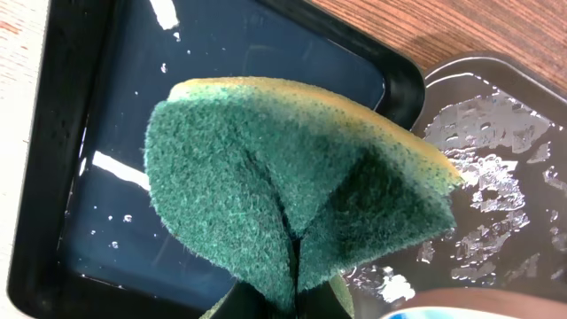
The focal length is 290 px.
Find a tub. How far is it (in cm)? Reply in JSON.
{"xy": [53, 178], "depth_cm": 18.4}
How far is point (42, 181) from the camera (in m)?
0.175
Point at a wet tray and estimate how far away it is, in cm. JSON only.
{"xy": [496, 168], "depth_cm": 21.3}
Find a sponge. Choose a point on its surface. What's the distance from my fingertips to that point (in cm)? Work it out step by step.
Where the fingertips would meet: pixel (281, 262), depth ≈ 9.5 cm
Sponge: pixel (292, 195), depth ≈ 6.9 cm
Forward = object depth − fingertip depth = 6.9 − 9.5 = -2.6 cm
Right of the fingertips ≈ 0.3 cm
Down from the fingertips ≈ -2.5 cm
Distance = √(forward² + right² + down²) = √((-2.6)² + 0.3² + (-2.5)²) = 3.6 cm
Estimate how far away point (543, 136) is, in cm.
20.3
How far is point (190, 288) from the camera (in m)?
0.252
